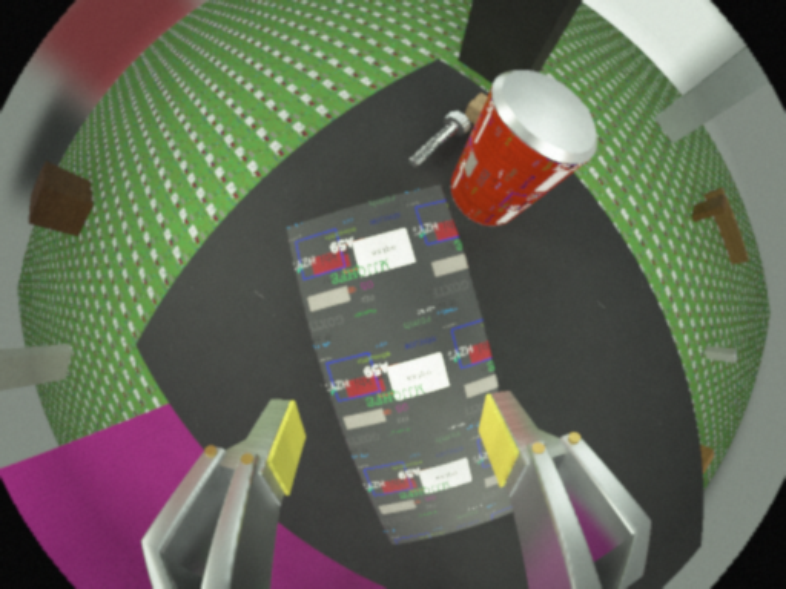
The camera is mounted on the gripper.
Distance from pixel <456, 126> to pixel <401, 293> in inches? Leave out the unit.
6.9

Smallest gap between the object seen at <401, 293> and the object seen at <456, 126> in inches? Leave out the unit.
1.9

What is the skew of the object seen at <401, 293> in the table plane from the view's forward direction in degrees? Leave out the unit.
13

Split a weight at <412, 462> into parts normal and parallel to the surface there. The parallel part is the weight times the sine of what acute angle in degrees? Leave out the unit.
0

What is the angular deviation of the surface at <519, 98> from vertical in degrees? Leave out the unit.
90

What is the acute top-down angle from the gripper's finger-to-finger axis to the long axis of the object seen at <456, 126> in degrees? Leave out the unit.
46

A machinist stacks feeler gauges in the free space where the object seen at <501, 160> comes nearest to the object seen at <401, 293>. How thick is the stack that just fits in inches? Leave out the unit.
1.2

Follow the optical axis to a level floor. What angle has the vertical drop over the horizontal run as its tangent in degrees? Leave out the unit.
87

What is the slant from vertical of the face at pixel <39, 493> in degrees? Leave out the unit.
0

